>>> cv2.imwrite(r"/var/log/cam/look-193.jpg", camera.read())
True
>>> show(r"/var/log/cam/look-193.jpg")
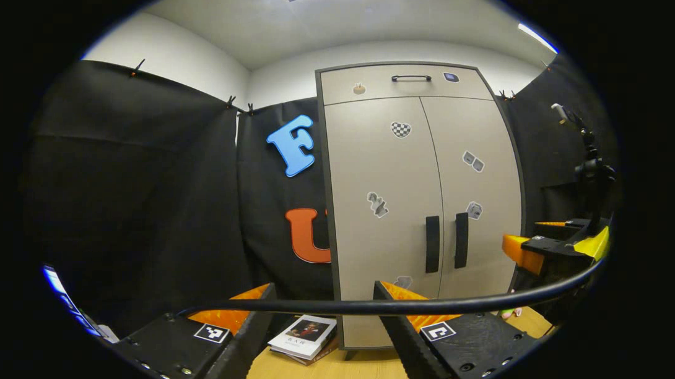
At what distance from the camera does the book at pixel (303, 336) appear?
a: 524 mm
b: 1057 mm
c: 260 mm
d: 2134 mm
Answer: a
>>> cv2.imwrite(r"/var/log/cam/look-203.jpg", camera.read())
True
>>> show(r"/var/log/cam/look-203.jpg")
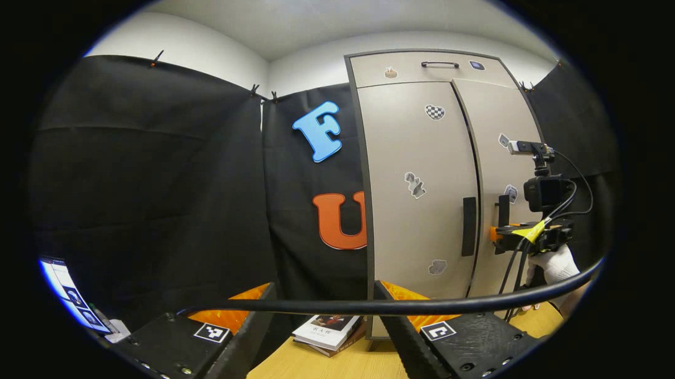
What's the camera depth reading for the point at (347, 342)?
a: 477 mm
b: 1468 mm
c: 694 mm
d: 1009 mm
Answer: a
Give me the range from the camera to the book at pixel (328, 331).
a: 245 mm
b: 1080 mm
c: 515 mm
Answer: c
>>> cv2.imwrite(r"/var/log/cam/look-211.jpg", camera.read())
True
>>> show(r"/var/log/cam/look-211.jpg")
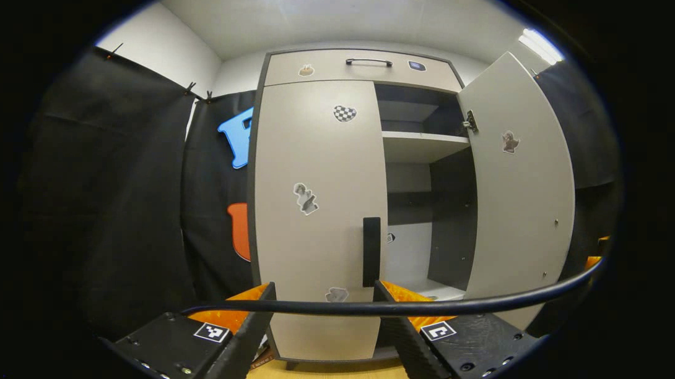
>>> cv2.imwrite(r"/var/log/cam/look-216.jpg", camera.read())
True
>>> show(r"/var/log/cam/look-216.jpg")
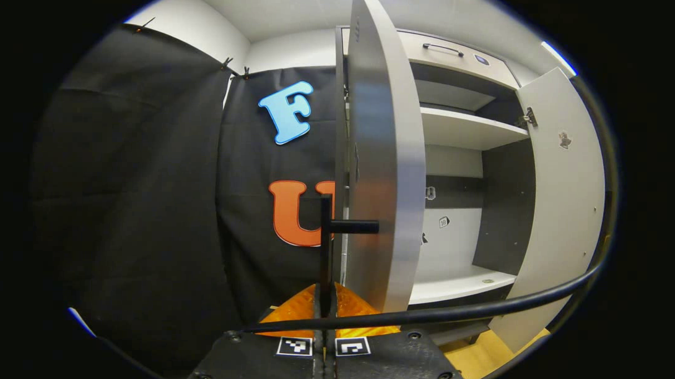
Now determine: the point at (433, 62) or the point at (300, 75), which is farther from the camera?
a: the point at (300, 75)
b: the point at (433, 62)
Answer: a
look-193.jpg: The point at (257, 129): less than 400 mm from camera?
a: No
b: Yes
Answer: a
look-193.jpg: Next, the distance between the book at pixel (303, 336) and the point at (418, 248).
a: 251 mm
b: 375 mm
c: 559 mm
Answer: c
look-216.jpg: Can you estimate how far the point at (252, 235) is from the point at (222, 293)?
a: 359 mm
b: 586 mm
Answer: a
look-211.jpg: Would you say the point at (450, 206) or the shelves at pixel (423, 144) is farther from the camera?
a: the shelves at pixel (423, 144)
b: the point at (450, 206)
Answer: b
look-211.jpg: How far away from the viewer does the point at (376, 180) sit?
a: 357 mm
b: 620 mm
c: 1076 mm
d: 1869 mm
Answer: a
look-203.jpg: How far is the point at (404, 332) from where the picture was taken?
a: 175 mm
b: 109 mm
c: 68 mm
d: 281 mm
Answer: c
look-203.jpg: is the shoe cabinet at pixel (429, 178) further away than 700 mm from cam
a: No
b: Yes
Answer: a
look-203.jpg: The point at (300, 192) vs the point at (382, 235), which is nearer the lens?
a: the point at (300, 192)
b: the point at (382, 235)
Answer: b
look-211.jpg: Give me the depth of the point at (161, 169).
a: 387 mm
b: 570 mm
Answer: b
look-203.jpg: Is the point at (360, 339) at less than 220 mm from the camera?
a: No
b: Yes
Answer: a
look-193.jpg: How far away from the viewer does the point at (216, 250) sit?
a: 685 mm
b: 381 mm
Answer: a
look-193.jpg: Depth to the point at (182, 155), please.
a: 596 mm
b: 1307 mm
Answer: a
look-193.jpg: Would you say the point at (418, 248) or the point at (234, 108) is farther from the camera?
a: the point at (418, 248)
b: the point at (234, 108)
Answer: b
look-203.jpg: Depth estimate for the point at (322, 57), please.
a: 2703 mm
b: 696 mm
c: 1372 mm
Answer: c
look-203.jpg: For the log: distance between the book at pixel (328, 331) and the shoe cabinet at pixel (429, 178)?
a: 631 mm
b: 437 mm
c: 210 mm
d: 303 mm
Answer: a
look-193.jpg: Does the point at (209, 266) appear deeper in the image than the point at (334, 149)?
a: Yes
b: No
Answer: a
